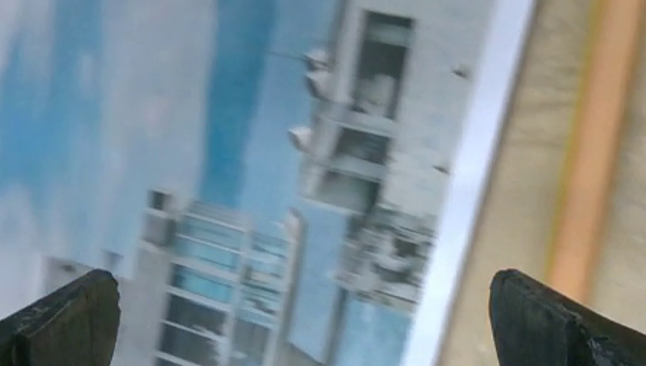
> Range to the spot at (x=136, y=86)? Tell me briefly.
313 mm.
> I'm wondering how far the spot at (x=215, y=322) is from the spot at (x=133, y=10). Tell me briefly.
Straight line: 158 mm.
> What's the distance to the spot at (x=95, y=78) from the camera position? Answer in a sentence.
It's 318 mm away.
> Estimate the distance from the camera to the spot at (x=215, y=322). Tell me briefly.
Somewhere near 314 mm.
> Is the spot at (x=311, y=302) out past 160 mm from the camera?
yes
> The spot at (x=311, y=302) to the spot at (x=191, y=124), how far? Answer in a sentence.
I get 103 mm.
